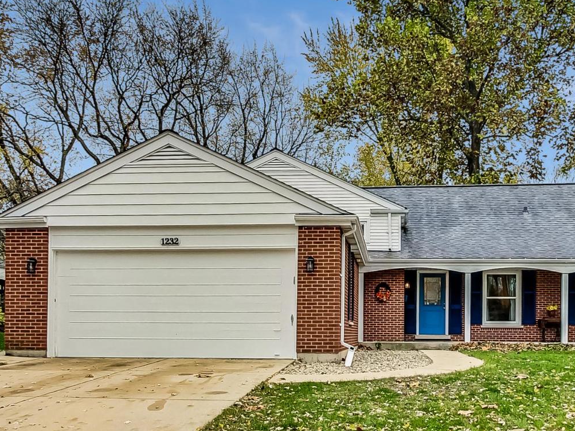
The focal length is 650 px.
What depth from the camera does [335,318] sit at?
10.8m

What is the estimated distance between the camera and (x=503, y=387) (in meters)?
7.90

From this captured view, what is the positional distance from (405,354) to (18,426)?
27.1 feet

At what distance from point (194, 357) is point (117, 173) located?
11.4 feet

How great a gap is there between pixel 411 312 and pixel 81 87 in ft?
50.2

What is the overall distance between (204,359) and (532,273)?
32.2 feet

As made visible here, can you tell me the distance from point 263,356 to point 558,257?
29.6ft

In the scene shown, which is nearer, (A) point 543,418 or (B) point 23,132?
(A) point 543,418

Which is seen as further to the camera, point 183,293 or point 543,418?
point 183,293

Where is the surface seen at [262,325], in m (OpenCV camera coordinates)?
(-0.42, 1.86, 11.14)

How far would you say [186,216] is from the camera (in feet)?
37.1

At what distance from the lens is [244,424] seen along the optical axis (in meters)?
6.07

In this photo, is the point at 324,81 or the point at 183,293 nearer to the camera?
the point at 183,293

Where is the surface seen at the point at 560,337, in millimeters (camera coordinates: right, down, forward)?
(7135, 3208, 16500)

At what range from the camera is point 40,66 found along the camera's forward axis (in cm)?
2385

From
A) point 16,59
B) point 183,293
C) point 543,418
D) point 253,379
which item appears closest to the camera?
point 543,418

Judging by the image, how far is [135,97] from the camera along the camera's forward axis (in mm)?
26014

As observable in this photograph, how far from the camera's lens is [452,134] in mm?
24644

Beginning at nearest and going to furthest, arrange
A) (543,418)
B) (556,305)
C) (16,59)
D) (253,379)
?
1. (543,418)
2. (253,379)
3. (556,305)
4. (16,59)

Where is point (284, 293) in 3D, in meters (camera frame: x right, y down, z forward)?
(-0.04, 1.31, 11.04)

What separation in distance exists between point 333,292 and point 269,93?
63.3 feet

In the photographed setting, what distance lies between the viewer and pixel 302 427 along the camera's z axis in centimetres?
592

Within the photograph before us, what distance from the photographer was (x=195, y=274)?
11480 mm
